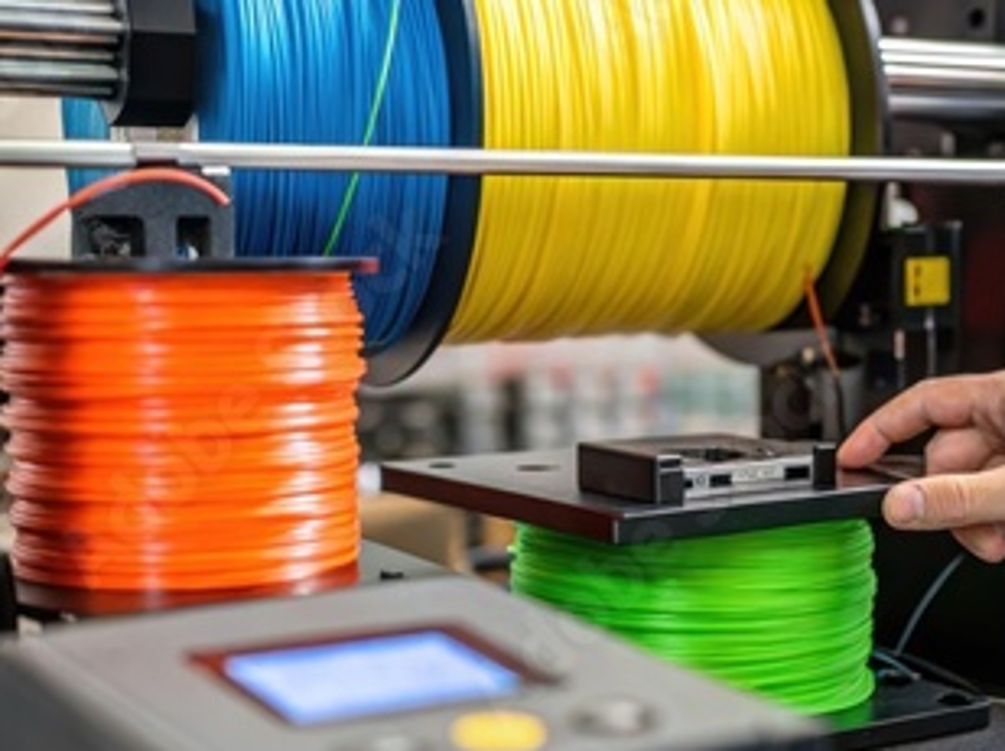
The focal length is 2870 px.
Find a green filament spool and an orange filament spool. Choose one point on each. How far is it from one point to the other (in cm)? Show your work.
Green filament spool: at (726, 603), depth ≈ 126.7 cm
Orange filament spool: at (180, 430), depth ≈ 108.9 cm
Difference across the image ≈ 22.1 cm
Depth difference = 126.7 - 108.9 = 17.8 cm
Distance = sqrt(difference across the image^2 + depth difference^2) = sqrt(22.1^2 + 17.8^2) = 28.4 cm
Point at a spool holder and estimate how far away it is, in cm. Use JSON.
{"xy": [694, 515], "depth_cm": 120.2}
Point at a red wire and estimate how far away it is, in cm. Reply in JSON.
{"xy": [99, 193], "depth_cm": 112.6}
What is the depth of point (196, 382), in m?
1.088
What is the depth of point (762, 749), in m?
0.889
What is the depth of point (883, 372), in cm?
147.8
